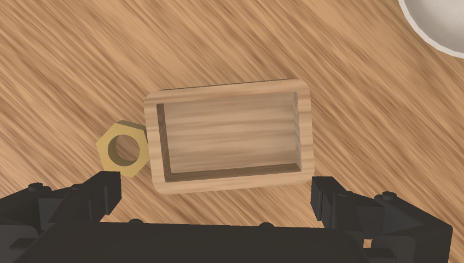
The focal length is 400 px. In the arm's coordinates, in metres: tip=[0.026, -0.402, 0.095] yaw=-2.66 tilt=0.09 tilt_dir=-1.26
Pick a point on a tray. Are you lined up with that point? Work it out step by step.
Tray: pixel (230, 136)
Going straight down, the gripper lands at: (223, 143)
Error right in the image ~ 0.005 m
Error up in the image ~ 0.004 m
Image right, in the arm's axes = (cos(yaw), sin(yaw)) = (cos(-2.66), sin(-2.66)) = (-0.886, -0.463)
Image up, in the arm's axes = (-sin(yaw), cos(yaw)) = (0.463, -0.886)
Move = error right * image right + error up * image up = 0.005 * (-0.886, -0.463) + 0.004 * (0.463, -0.886) = (-0.003, -0.006) m
Goal = tip + move = (0.026, -0.402) + (-0.003, -0.006) = (0.023, -0.408) m
Length of the move = sqrt((-0.003)**2 + (-0.006)**2) = 0.007 m
Lined up (within 0.02 m)? 0.007 < 0.02, so yes
